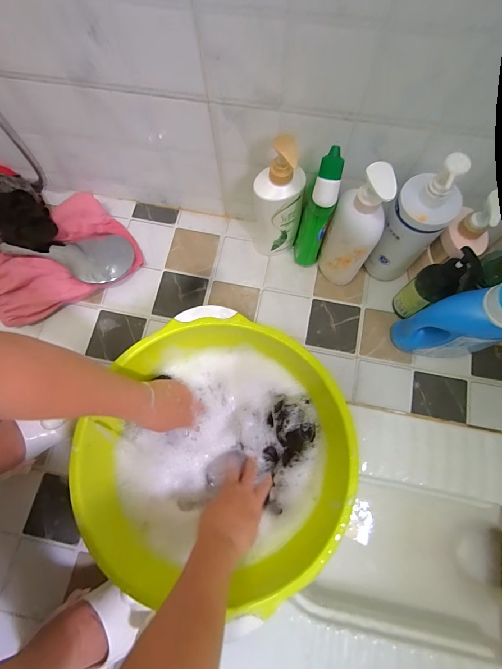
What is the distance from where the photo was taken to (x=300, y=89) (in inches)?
15.92

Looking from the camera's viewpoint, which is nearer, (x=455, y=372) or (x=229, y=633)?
(x=229, y=633)

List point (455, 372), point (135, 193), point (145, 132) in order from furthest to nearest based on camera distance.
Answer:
point (135, 193), point (455, 372), point (145, 132)

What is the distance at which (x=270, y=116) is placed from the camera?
0.45 m

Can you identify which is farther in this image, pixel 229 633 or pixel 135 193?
pixel 135 193

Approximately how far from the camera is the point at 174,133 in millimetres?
516

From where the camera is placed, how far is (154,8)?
0.36m

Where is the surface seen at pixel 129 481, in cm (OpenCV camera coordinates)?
(-17.8, 21.7, 48.0)

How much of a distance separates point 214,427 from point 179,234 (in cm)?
40.2

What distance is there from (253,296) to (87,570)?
53.4 centimetres

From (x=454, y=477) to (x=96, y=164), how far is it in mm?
859

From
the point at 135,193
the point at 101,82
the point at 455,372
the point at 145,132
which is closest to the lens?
the point at 101,82

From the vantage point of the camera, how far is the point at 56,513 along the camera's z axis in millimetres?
551

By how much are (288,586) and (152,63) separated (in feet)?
2.16

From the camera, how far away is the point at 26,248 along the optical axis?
2.069 feet

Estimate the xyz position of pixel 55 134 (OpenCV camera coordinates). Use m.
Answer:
(-0.342, -0.350, 0.571)

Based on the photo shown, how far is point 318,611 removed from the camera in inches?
20.17

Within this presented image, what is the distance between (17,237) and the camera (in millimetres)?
621

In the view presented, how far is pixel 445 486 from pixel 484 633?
27.1 cm

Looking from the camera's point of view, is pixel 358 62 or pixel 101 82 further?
pixel 101 82

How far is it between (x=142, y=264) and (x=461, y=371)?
64.0 cm

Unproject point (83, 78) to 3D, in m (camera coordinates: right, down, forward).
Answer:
(-0.235, -0.358, 0.456)

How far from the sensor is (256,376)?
1.740 ft
